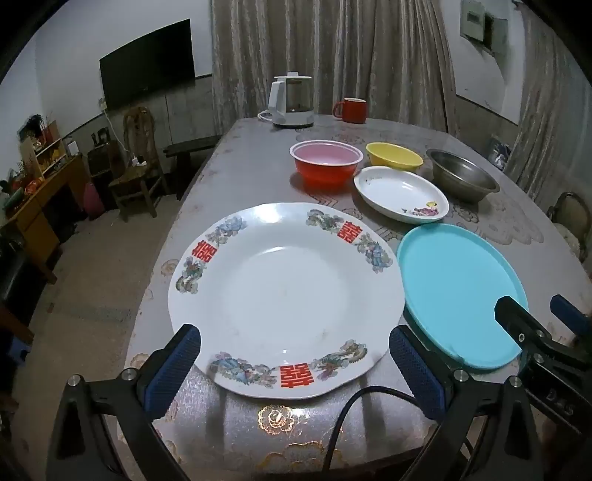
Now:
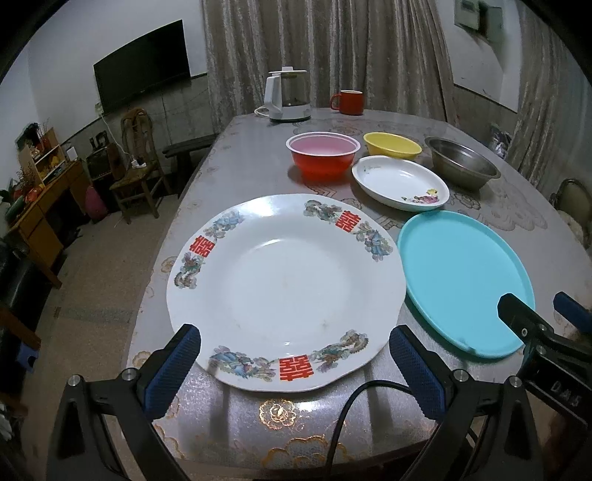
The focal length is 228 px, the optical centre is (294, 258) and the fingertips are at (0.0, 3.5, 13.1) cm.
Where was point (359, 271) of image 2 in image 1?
[358, 282]
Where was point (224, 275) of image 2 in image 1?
[225, 281]
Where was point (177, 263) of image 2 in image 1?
[179, 267]
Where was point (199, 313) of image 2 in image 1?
[200, 319]
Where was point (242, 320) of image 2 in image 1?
[242, 326]
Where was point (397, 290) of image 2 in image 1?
[395, 303]
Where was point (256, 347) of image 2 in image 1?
[256, 355]
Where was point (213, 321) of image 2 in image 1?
[212, 327]
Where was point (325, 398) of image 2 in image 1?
[322, 405]
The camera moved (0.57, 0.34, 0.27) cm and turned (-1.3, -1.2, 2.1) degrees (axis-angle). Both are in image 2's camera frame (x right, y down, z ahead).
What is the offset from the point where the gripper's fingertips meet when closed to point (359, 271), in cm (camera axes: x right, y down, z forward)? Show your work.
Same point in image 1: (358, 282)
Lens distortion: small
Without the rotation = (358, 282) rotated by (1.3, 1.2, -2.1) degrees = (364, 274)
Shift in x = 364 - 359 = 5 px, too small to triangulate
Depth by eye: about 19.3 cm
Right of the camera: about 5.7 cm
Down from the camera: about 1.1 cm
From the fingertips = (right, down, depth) - fingertips = (5.7, 1.1, 19.3) - (0.0, 3.5, 13.1) = (5.7, -2.4, 6.2) cm
Between the fingers? no
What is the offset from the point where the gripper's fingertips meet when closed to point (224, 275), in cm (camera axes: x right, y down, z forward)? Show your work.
Same point in image 1: (225, 281)
Lens distortion: small
Without the rotation = (225, 281) rotated by (1.3, 1.2, -2.1) degrees = (231, 278)
Shift in x = 231 - 224 = 7 px, too small to triangulate
Depth by eye: about 20.6 cm
Right of the camera: about -6.6 cm
Down from the camera: about 1.6 cm
From the fingertips = (right, down, depth) - fingertips = (-6.6, 1.6, 20.6) - (0.0, 3.5, 13.1) = (-6.6, -1.9, 7.5) cm
Between the fingers? no
